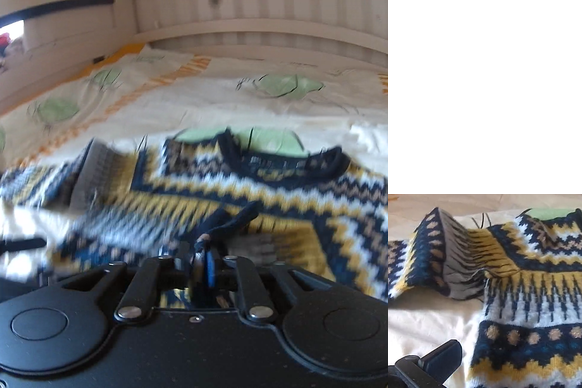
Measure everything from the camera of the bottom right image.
The distance between the camera and the spot at pixel (514,350) comes out to 0.16 m.
The nearer to the camera, of the spot at pixel (575,342) and the spot at pixel (564,290), is the spot at pixel (575,342).
Of the pair the spot at pixel (534,260) and the spot at pixel (422,270), the one farther out is the spot at pixel (534,260).
The spot at pixel (578,219) is at a depth of 0.32 m.
